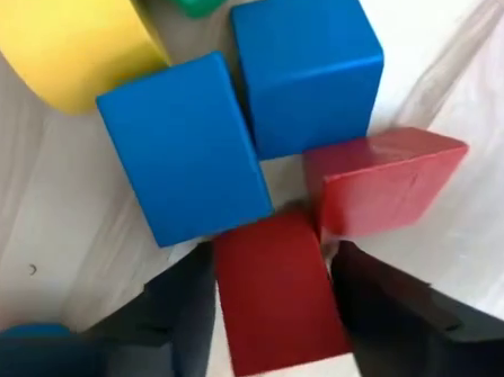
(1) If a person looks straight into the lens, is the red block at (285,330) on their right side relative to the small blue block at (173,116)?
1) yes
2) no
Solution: 2)
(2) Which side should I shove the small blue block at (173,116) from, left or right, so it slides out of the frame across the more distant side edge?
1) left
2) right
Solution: 1)
